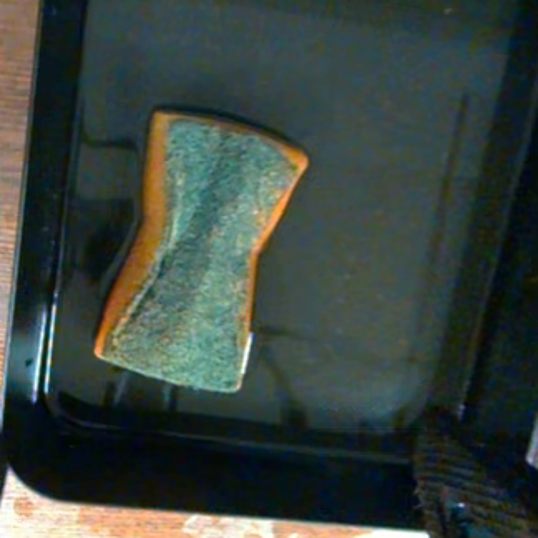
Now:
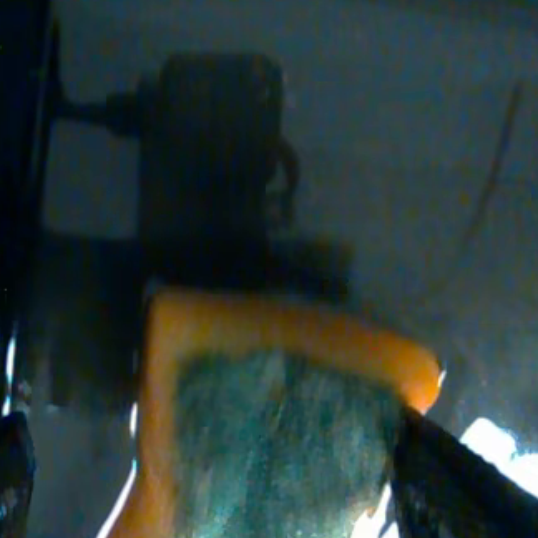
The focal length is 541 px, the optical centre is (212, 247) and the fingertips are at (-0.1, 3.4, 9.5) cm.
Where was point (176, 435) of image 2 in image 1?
[164, 162]
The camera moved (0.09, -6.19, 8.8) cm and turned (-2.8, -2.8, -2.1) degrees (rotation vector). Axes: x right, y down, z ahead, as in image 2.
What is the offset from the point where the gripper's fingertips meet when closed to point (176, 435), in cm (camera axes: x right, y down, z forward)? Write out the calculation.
Same point in image 1: (164, 162)
Lens distortion: small
With the camera's turn undone = (164, 162) rotated by (2.8, 2.8, 2.1) degrees = (194, 134)
Shift in y = 134 − 435 = -301 px
Pixels from centre = 134 − 247 = -113 px
Depth = (focal length × move down − pixels from centre × move ahead) / shift = (541 × (-6.19) − (-113) × 8.8) / (-301) = (-3348.79 − (-994.4)) / (-301) = -2354.39 / (-301) = 7.8 cm
Right of the camera = (x − centre x) × depth / focal length = (176 − 212) × 7.8 / 541 = -0.5 cm
Down from the camera = (y − centre y) × depth / focal length = (435 − 247) × 7.8 / 541 = 2.7 cm
Offset = (right, down, depth) − fingertips = (-0.5, 2.7, 7.8) − (-0.1, 3.4, 9.5) = (-0.4, -0.7, -1.7) cm
If I closed now, would that point be between the fingertips? maybe
